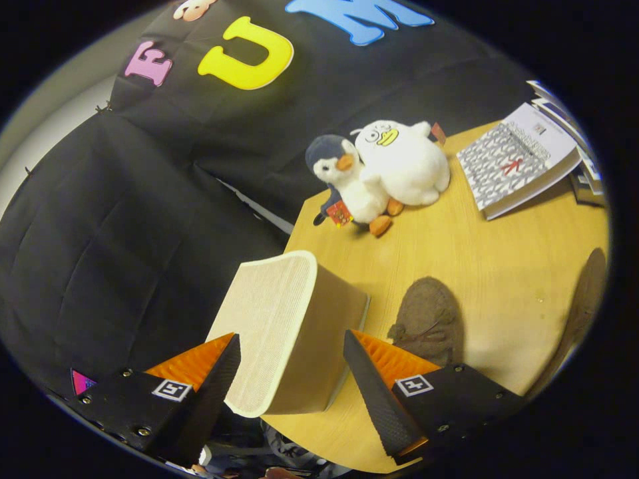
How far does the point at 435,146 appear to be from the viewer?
13.13 inches

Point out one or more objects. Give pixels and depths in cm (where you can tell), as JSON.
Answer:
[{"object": "penguin", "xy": [344, 179], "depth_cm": 38.6}, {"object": "wooden table", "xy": [478, 253], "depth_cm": 26.1}, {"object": "brown suede shoe", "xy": [428, 319], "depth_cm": 18.8}, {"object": "patterned book", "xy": [514, 162]}, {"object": "cream storage box", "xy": [285, 319]}, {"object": "white duck", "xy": [405, 162], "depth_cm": 32.9}]

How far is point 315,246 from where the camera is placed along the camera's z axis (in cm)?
60.0

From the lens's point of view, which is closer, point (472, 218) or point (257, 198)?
point (472, 218)

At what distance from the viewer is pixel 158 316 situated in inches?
25.96

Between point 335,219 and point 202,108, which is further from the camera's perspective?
point 202,108

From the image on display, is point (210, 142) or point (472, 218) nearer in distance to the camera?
point (472, 218)

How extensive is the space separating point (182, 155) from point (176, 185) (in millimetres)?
201

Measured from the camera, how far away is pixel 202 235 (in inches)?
33.78

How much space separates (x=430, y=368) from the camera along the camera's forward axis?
85 mm

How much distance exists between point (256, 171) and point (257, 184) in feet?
0.26

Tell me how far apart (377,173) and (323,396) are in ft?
1.40

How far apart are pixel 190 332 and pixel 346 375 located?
2.523ft

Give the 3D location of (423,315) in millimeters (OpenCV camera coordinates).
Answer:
(111, 88, 198)

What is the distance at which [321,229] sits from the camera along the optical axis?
0.64 m

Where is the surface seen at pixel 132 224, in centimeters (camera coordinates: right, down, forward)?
(-77.2, -8.4, 66.3)

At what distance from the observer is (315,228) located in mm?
662

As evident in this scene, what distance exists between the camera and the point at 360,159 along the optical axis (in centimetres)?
38.3
